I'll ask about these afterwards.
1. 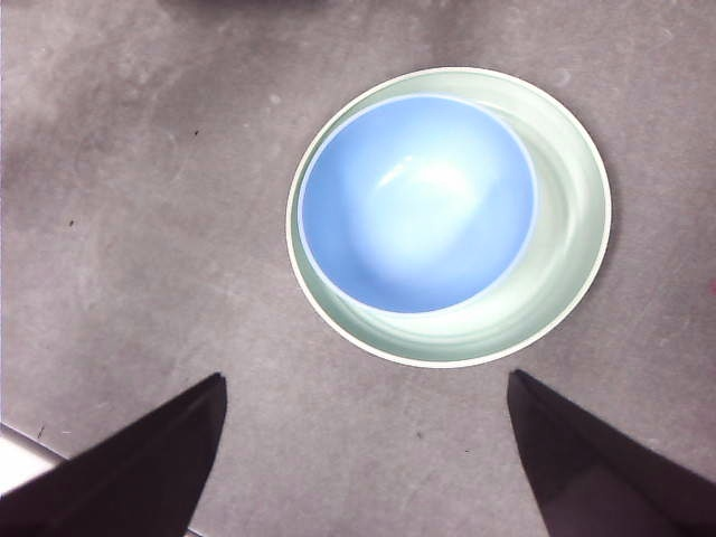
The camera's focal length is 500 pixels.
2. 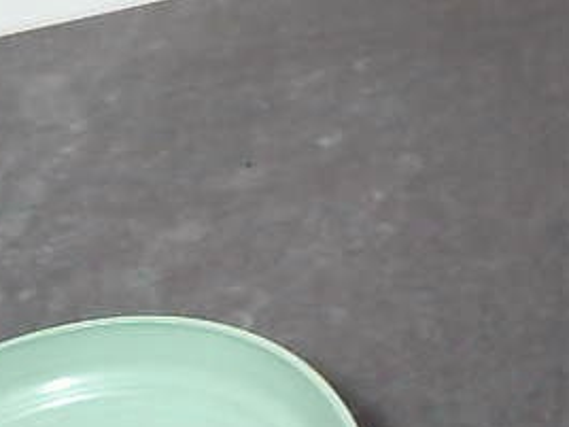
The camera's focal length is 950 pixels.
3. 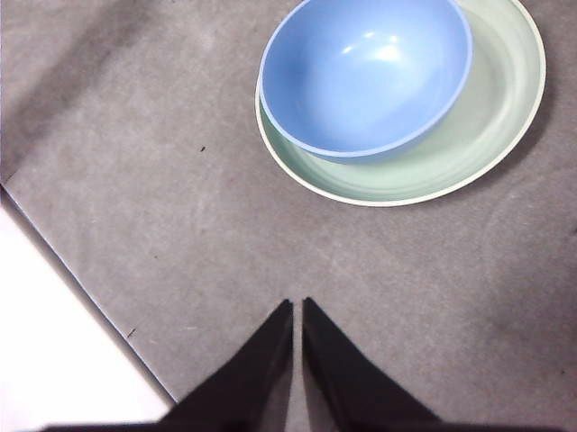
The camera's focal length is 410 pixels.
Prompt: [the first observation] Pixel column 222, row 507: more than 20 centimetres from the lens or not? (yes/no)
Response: Yes.

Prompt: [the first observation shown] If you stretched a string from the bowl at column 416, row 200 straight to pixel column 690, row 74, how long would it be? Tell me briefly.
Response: My estimate is 20.0 centimetres.

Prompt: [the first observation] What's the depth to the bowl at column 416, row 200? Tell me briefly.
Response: About 35.0 centimetres from the camera.

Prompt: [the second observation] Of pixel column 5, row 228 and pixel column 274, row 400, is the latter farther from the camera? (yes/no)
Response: No.

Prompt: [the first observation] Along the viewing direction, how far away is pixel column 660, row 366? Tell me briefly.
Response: Roughly 29.2 centimetres.

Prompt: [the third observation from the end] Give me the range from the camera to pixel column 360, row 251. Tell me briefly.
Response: That's 34.2 centimetres.

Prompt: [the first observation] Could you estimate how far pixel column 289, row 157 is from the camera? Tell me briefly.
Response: Roughly 38.2 centimetres from the viewpoint.

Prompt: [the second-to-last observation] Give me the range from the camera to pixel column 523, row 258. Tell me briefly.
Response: 35.3 centimetres or so.

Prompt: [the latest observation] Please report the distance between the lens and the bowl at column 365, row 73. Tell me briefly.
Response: I'd estimate 31.5 centimetres.

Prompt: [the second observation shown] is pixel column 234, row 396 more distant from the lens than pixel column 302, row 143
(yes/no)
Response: No.

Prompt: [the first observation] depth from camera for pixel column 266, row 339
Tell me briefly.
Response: It's 34.4 centimetres away.

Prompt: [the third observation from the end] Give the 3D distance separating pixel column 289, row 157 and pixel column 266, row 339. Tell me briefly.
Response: ~13.8 centimetres

